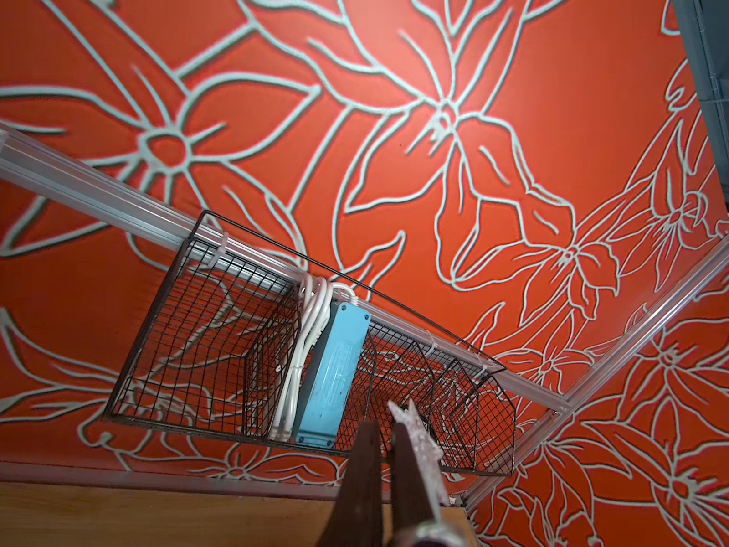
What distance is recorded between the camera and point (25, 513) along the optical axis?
413 millimetres

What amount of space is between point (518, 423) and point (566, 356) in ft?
0.763

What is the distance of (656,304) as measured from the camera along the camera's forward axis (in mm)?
697

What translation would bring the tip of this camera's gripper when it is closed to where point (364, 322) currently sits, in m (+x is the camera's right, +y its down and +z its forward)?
(-0.006, 0.012, 0.304)

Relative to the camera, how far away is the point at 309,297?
34.6 centimetres

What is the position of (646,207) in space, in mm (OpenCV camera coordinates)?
(521, -114, 522)

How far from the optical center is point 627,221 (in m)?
0.529

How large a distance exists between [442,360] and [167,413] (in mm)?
435

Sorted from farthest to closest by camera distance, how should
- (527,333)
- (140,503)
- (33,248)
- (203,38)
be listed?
(527,333) > (140,503) > (33,248) > (203,38)

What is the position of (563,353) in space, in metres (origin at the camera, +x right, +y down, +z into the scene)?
(0.472, 0.177, 0.694)

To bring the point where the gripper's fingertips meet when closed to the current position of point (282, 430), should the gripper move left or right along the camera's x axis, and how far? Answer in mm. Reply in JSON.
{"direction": "left", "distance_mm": 93}

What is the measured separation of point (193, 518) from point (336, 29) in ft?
2.132

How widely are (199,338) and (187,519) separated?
27.4 centimetres

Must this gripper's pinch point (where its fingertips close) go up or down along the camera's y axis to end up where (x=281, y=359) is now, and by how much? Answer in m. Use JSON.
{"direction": "down", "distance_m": 0.040}

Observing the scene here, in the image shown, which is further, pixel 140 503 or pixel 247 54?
pixel 140 503

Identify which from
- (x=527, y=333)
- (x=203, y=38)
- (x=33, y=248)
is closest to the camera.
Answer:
(x=203, y=38)

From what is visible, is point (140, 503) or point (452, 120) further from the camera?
point (140, 503)

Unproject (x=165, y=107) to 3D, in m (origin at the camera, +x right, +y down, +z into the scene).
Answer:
(-0.185, -0.146, 0.299)

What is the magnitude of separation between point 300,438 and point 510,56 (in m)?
0.478

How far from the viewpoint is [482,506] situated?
891mm

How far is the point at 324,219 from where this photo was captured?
39.1 cm

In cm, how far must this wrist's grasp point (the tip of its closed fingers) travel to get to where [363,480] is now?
2.5

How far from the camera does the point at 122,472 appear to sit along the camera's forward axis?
1.666 feet

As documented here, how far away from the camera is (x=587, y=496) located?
70.4cm

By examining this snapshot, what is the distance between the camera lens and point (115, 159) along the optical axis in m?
0.311

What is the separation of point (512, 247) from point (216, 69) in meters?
0.455

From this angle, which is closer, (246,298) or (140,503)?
(246,298)
